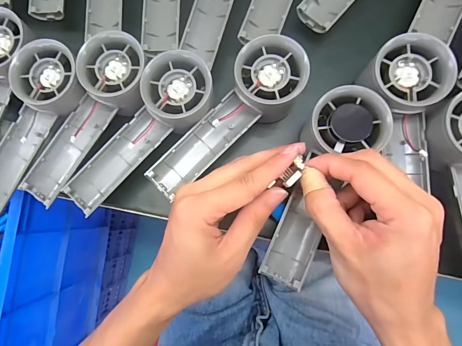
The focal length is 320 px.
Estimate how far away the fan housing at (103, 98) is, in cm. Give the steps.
Edges: (124, 32), (47, 207)
True span ≈ 16.7 cm
Span in the image = √((124 − 47)² + (207 − 32)²) = 191 px
Depth = focal length × true span / span in the image = 320 × 16.7 / 191 = 28.0 cm
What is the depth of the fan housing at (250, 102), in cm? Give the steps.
Edges: (295, 41), (171, 201)
True span ≈ 17.5 cm
Span in the image = √((295 − 171)² + (201 − 41)²) = 202 px
Depth = focal length × true span / span in the image = 320 × 17.5 / 202 = 27.7 cm
